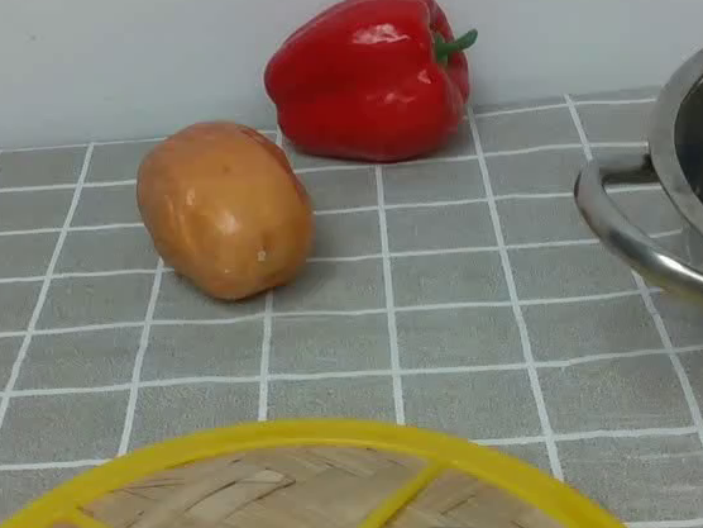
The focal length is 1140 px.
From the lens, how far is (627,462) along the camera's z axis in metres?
0.35

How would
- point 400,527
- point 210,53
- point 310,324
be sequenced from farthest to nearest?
1. point 210,53
2. point 310,324
3. point 400,527

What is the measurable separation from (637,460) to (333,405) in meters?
0.10

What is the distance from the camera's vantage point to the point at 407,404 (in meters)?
0.38

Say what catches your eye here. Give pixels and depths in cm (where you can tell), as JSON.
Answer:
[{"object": "lid", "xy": [175, 521]}, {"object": "red pepper", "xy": [371, 72], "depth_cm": 49.9}, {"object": "potato", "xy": [224, 208], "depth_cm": 41.7}]

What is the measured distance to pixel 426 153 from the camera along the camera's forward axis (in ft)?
1.72

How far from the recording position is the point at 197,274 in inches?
16.87

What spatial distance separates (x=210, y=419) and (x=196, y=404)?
1.0 cm

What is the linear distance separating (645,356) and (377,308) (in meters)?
0.10

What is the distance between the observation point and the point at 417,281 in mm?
443

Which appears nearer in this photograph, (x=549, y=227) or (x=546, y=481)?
(x=546, y=481)

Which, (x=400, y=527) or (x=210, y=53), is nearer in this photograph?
(x=400, y=527)

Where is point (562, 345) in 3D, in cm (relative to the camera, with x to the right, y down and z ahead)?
(7.4, 2.9, 40.5)

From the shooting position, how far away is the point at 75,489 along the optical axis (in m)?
0.34

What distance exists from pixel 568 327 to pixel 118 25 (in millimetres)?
266

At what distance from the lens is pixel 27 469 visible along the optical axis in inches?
14.49

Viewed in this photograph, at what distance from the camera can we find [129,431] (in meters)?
0.38

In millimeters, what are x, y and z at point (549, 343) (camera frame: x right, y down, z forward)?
(69, 28, 406)
